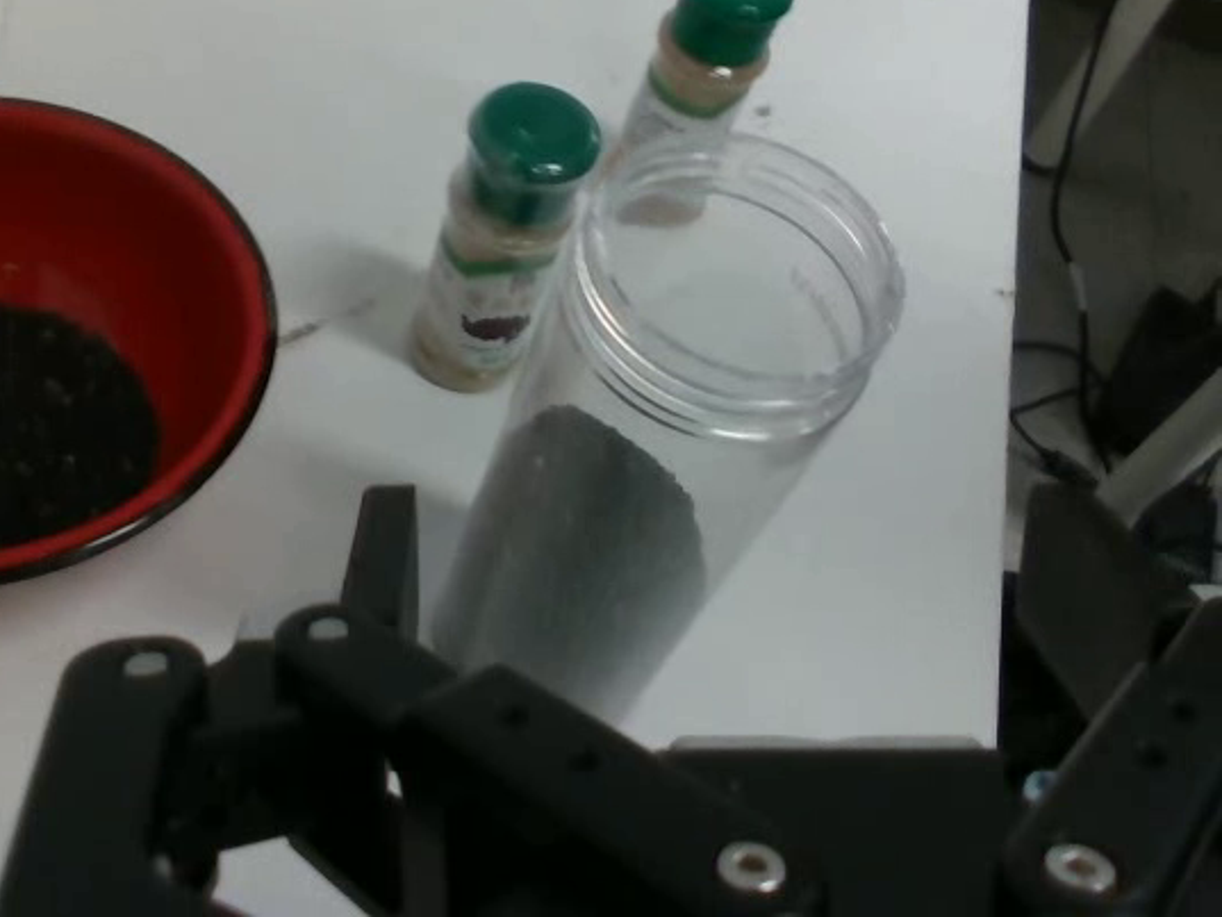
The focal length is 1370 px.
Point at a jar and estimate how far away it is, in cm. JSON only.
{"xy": [704, 347], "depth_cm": 24.4}
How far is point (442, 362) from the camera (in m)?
0.44
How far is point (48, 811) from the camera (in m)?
0.11
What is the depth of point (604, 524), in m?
0.28
